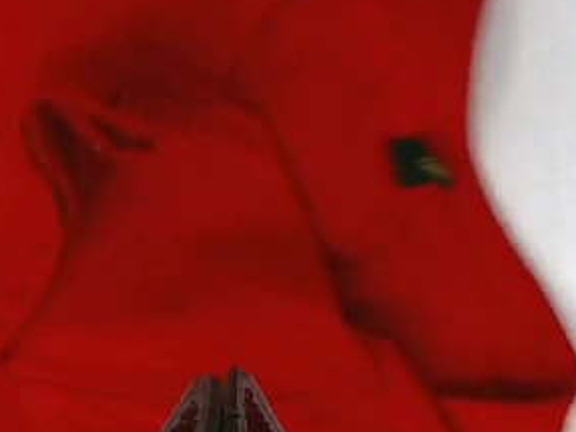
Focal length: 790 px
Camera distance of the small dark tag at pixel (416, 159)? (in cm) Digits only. 22.7
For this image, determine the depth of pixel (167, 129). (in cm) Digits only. 24.0
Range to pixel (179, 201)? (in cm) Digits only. 24.3
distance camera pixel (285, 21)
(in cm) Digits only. 22.7
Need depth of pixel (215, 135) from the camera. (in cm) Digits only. 23.6
